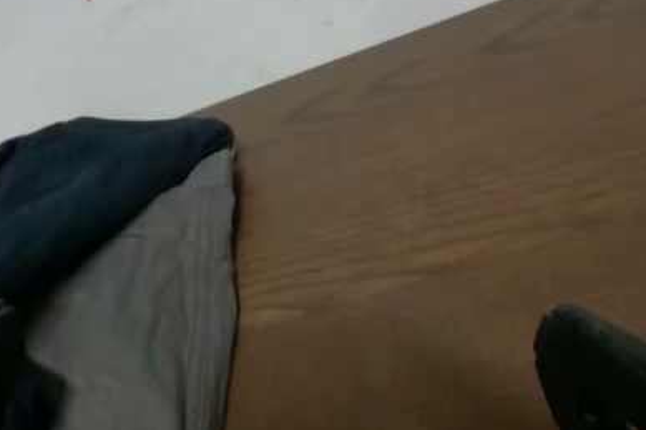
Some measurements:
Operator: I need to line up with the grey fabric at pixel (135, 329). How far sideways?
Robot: The left/right gap between the gripper fingers and the grey fabric at pixel (135, 329) measures 0.082 m to the left.
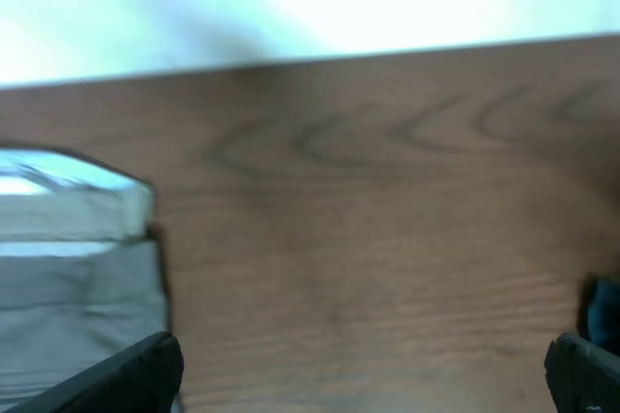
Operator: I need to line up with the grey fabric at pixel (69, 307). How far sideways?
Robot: The left/right gap between the gripper fingers and the grey fabric at pixel (69, 307) measures 0.227 m to the left.
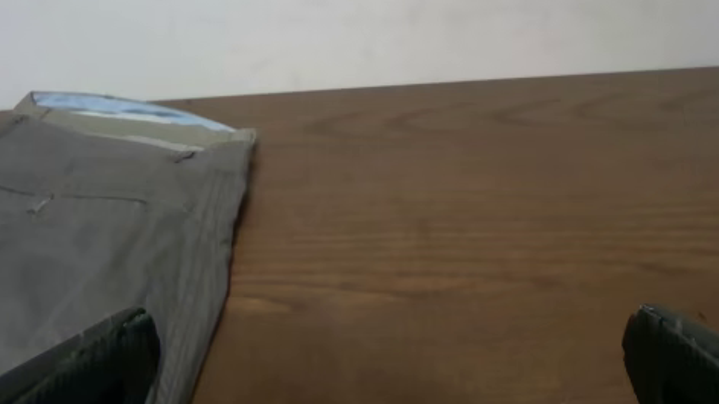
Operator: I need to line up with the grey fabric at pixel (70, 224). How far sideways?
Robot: The left/right gap between the gripper fingers and the grey fabric at pixel (70, 224) measures 0.203 m to the left.
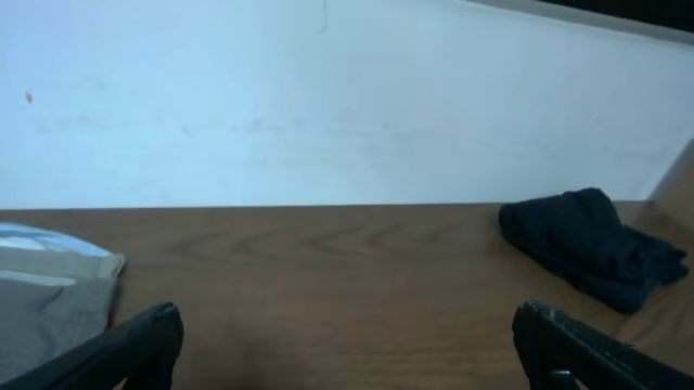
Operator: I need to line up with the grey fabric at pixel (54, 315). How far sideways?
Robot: The left/right gap between the gripper fingers and the grey fabric at pixel (54, 315) measures 0.278 m to the left.
